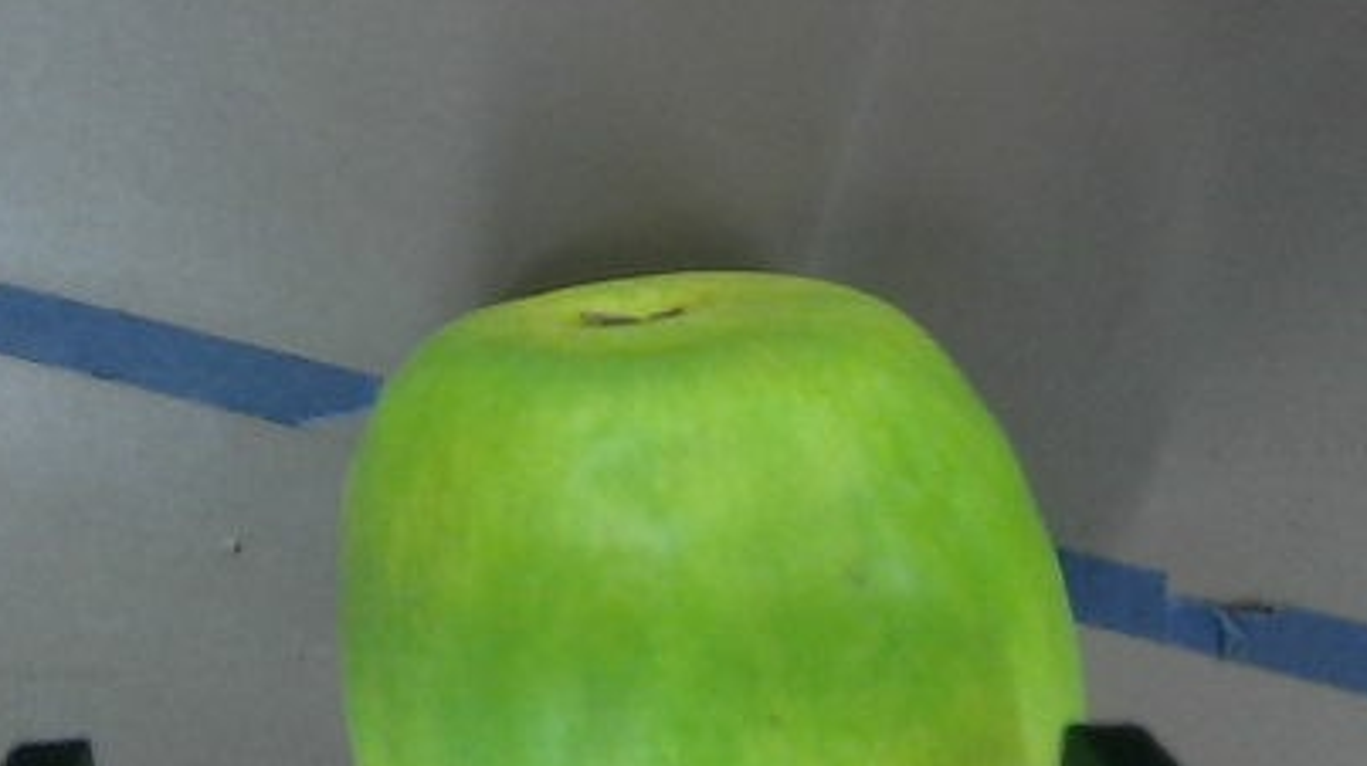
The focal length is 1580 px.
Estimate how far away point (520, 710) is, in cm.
14.8
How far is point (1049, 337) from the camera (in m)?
0.208
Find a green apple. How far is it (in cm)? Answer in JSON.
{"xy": [710, 642], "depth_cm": 14.4}
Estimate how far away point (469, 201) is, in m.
0.209
